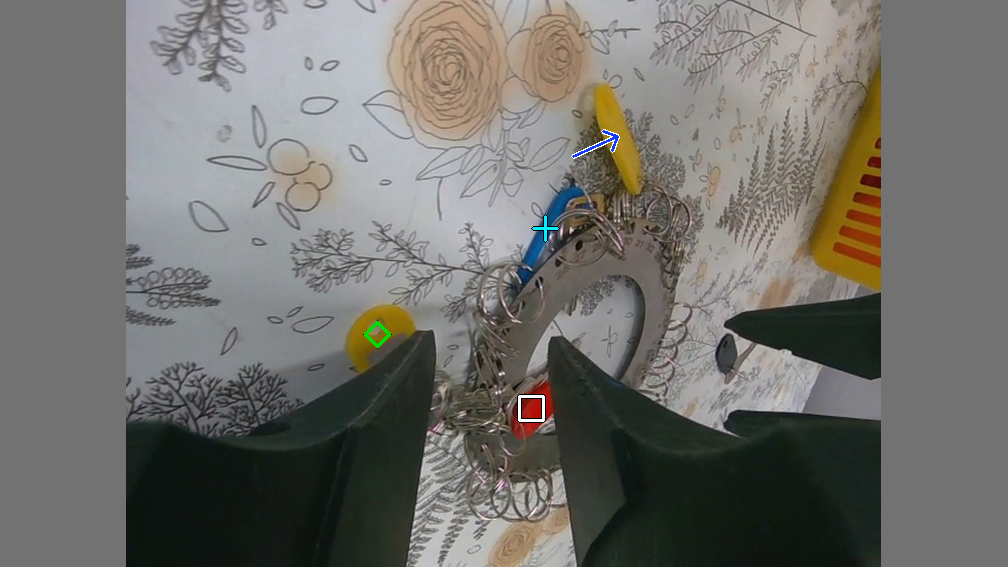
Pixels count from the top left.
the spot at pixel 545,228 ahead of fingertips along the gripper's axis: 1.8 inches
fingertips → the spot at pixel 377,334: 1.4 inches
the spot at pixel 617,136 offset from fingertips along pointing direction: 2.8 inches
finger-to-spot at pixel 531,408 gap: 2.5 inches
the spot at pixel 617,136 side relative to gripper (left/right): right
